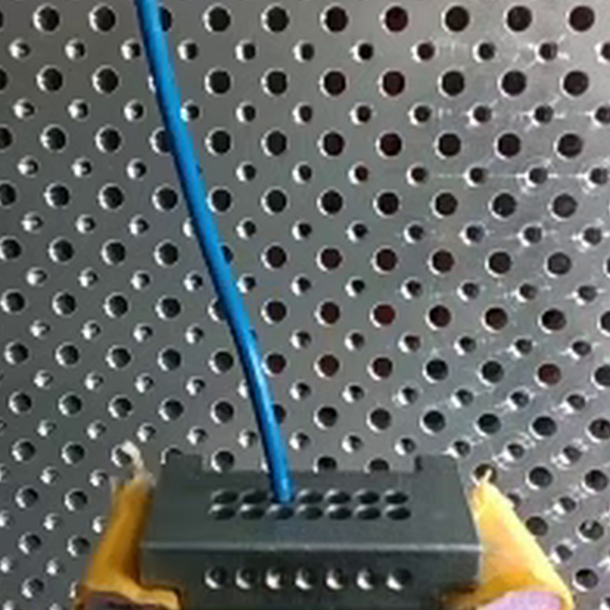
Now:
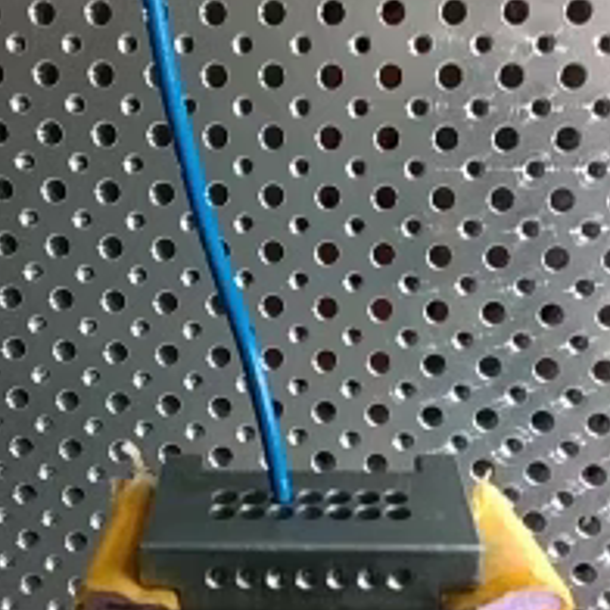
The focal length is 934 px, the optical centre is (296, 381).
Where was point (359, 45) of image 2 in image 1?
[362, 52]
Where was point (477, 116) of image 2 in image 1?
[480, 123]
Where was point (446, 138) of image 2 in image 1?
[449, 144]
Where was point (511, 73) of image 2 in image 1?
[514, 79]
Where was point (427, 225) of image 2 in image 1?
[430, 231]
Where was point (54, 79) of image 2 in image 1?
[58, 85]
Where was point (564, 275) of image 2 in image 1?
[566, 281]
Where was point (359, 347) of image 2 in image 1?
[361, 352]
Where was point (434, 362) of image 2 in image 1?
[436, 368]
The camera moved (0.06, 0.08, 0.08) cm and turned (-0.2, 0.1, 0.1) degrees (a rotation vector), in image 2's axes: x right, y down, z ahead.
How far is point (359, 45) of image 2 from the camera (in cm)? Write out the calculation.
Same point in image 1: (362, 52)
Lens distortion: small
With the camera's turn undone = (362, 52) rotated by (0.2, -0.1, -0.1) degrees = (360, 48)
Parallax in y = 48 - 45 = 3 px, too small to triangulate
Estimated depth: about 31.9 cm
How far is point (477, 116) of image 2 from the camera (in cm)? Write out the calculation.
Same point in image 1: (480, 123)
Lens distortion: small
With the camera's turn undone = (480, 123) rotated by (0.2, -0.1, -0.1) degrees = (478, 119)
Parallax in y = 119 - 116 = 3 px, too small to triangulate
Estimated depth: about 31.8 cm
